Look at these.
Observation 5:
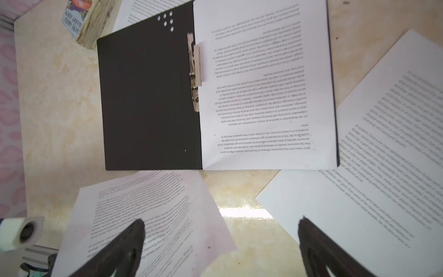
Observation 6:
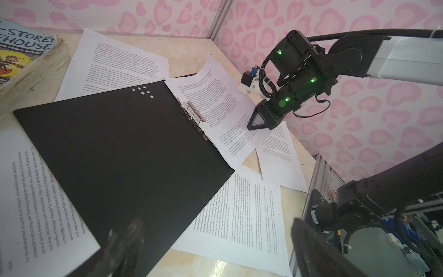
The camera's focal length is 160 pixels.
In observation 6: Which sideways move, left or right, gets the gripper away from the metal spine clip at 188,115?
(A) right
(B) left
A
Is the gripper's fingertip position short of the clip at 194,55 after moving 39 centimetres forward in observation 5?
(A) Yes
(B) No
B
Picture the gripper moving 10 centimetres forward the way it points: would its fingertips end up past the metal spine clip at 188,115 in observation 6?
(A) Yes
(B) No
B
